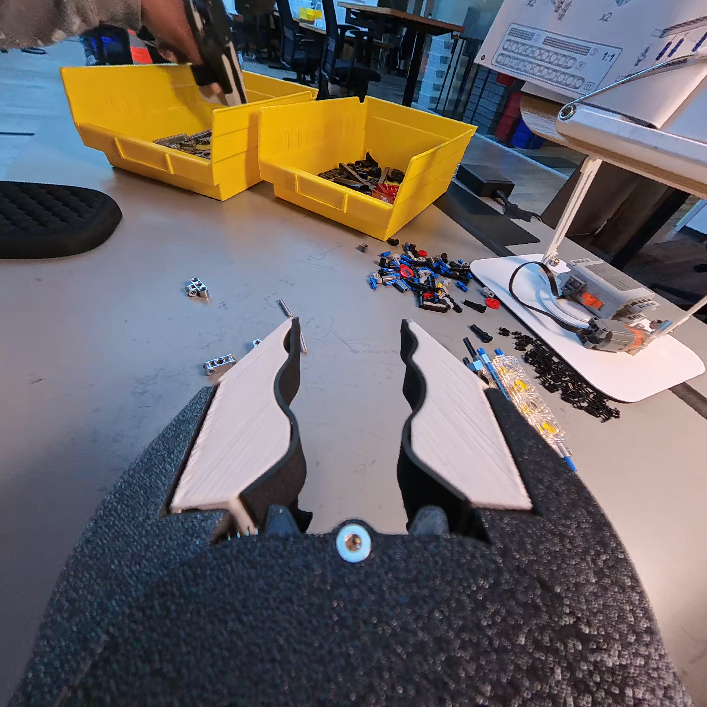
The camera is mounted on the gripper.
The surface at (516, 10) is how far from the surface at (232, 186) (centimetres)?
35.2
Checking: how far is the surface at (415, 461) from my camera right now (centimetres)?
7.1
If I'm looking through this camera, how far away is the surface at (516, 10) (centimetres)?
26.2
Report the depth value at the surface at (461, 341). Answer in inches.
11.2
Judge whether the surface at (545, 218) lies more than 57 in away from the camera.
yes
